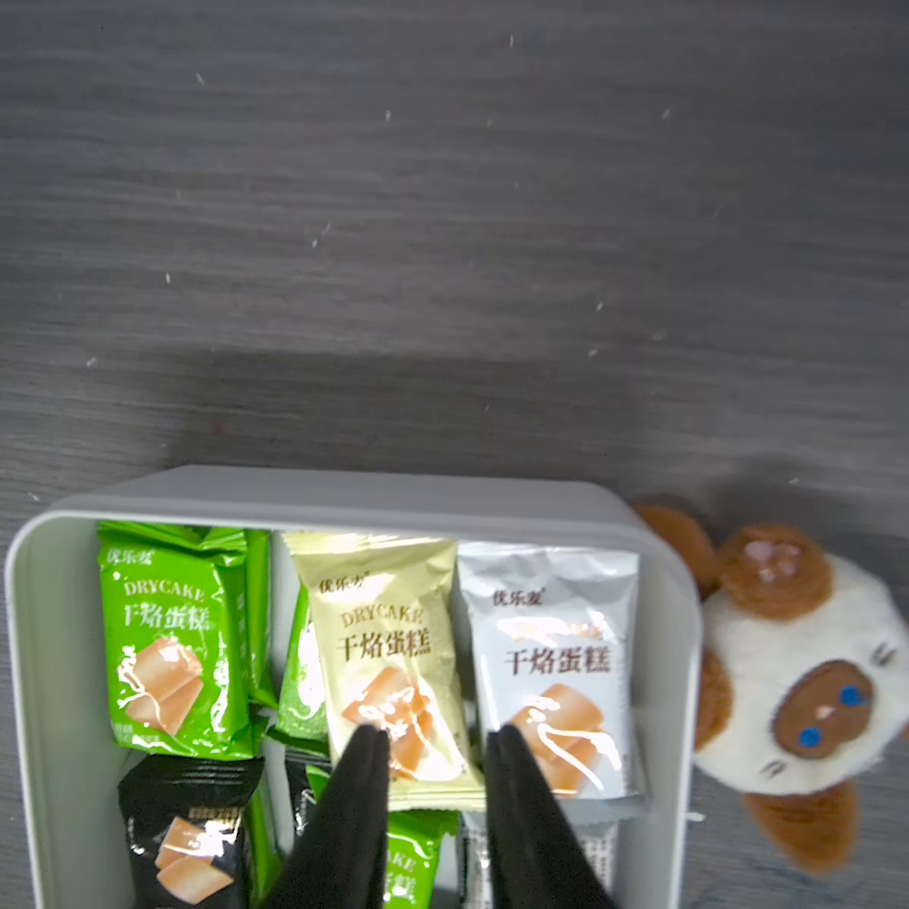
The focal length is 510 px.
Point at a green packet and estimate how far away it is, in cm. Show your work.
Location: (173, 588)
Edges: (106, 647), (247, 636)
Apparent size = √((247 - 106)² + (647 - 636)²) = 141 px
True size ≈ 4.4 cm
Distance = focal length · true size / apparent size = 510 · 4.4 / 141 = 15.9 cm
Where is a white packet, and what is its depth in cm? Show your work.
Location: (546, 598)
Edges: (475, 671), (628, 670)
Apparent size = √((628 - 475)² + (671 - 670)²) = 153 px
True size ≈ 4.6 cm
Distance = focal length · true size / apparent size = 510 · 4.6 / 153 = 15.3 cm
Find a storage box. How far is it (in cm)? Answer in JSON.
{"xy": [72, 759], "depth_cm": 15.3}
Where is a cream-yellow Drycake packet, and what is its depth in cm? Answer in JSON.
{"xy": [379, 582], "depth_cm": 15.7}
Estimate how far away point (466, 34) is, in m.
0.165
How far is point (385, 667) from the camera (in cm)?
15.5
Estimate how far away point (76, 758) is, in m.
0.155
